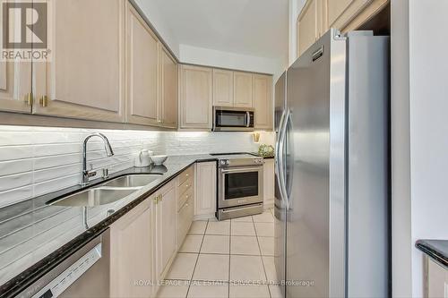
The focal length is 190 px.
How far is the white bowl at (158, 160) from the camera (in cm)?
225.2
